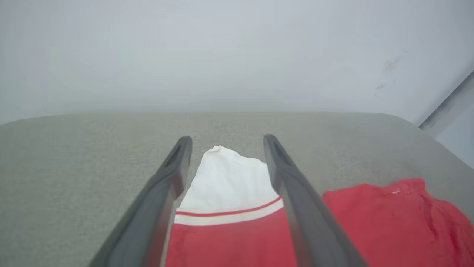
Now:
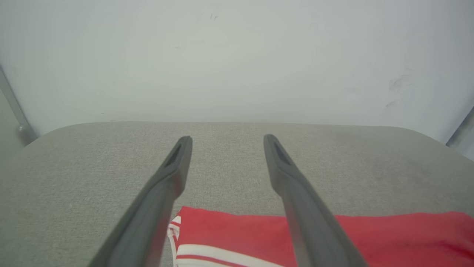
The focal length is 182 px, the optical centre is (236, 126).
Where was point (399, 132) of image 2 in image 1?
[391, 124]
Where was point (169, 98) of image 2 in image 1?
[138, 80]
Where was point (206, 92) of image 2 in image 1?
[184, 73]
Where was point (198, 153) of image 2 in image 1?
hidden
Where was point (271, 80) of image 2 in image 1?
[260, 59]
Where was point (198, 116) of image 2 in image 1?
[175, 101]
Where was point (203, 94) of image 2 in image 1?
[180, 75]
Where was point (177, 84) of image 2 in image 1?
[147, 62]
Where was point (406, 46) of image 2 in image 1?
[407, 26]
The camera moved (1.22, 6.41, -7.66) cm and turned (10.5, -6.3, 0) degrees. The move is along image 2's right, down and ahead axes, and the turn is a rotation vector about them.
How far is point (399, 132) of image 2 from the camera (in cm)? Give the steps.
Match in image 1: (391, 124)
Lens distortion: too large to triangulate
Depth by eye ≈ 53.4 cm
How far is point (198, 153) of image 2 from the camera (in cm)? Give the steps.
Match in image 1: hidden, so can't triangulate
Depth by eye ≈ 35.6 cm
